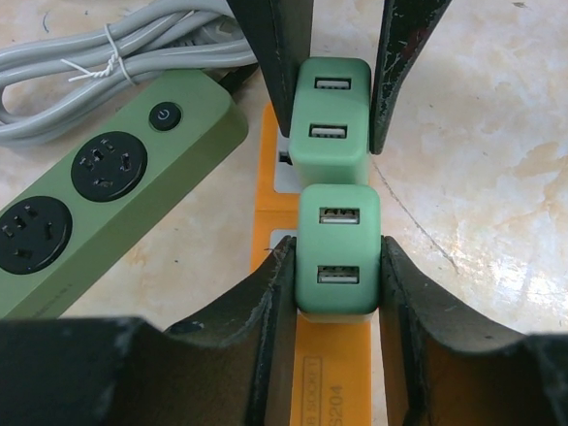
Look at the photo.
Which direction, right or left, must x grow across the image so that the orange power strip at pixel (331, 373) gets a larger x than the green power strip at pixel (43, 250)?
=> Right
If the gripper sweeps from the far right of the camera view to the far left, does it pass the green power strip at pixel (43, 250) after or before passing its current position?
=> After
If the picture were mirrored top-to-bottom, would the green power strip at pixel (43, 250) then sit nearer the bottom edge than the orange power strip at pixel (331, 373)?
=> Yes
